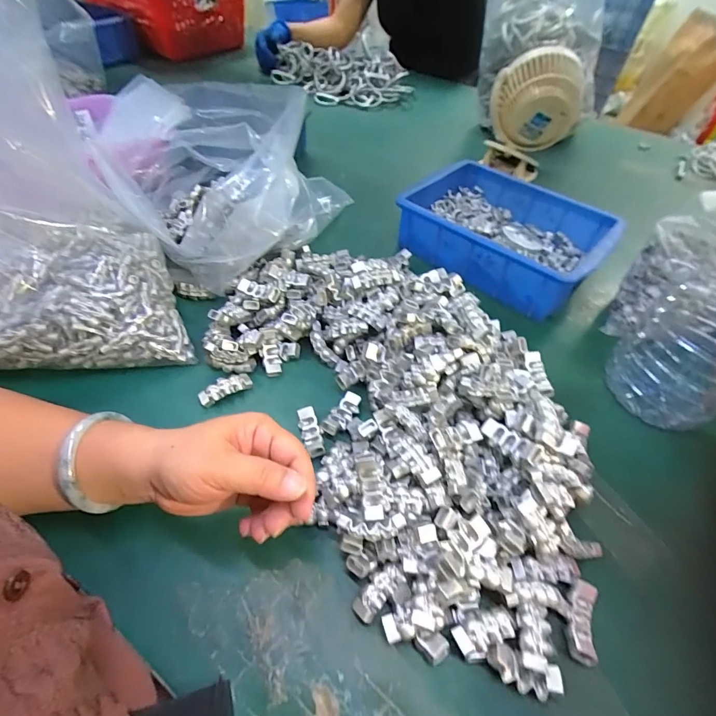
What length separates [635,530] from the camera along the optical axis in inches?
12.79

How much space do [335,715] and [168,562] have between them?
14.8cm

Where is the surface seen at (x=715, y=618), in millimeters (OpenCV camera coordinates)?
(258, 188, 289)

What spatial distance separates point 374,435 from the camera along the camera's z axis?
1.108 ft

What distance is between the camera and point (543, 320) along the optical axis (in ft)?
1.58

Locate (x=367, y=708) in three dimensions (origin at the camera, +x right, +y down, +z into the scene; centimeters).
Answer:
(0.5, 21.1, 24.1)

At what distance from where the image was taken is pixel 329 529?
0.31 metres

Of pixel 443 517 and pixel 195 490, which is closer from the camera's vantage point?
pixel 195 490

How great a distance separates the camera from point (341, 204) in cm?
62.2

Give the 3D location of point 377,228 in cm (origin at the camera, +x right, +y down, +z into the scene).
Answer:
(3.1, -20.5, 63.0)

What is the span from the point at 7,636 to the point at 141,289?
0.28 m

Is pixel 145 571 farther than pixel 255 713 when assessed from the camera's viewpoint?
Yes

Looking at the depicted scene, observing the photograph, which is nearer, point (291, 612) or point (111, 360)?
point (291, 612)

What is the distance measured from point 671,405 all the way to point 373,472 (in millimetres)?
313

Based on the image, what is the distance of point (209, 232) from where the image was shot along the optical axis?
0.46 metres

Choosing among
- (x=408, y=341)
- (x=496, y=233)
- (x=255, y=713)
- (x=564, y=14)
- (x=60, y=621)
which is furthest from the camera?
(x=564, y=14)

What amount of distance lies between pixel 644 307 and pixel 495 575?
0.36 meters

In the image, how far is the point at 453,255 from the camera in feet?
1.69

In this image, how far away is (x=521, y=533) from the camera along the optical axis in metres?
0.28

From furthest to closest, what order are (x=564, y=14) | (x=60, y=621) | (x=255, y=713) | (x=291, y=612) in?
(x=564, y=14) → (x=291, y=612) → (x=255, y=713) → (x=60, y=621)

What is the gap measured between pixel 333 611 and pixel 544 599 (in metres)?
0.14

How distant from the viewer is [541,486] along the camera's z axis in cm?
28.7

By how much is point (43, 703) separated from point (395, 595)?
0.613 feet
